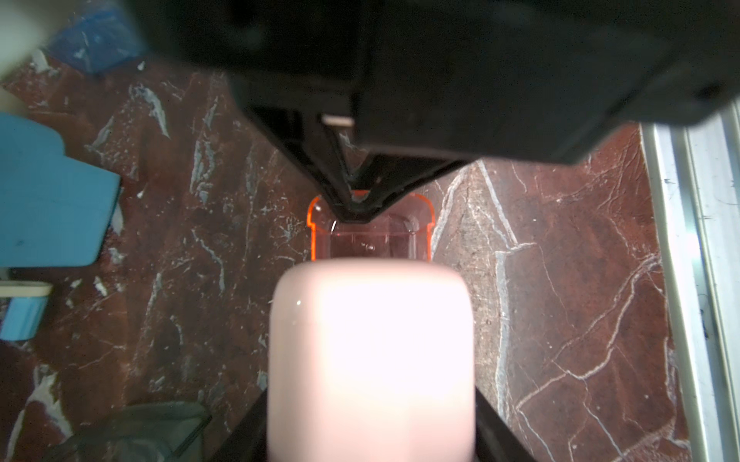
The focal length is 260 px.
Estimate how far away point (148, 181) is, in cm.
14.9
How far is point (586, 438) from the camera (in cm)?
13.3
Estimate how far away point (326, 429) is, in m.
0.059
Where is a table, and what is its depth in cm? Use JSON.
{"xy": [561, 280], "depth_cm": 14.2}
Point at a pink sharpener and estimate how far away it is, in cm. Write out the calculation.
Location: (372, 352)
Endpoints: (269, 328), (473, 328)
Apparent size = 473 - 269 = 204 px
Real size ≈ 5.2 cm
Depth = focal length · real size / apparent size = 260 · 5.2 / 204 = 6.6 cm
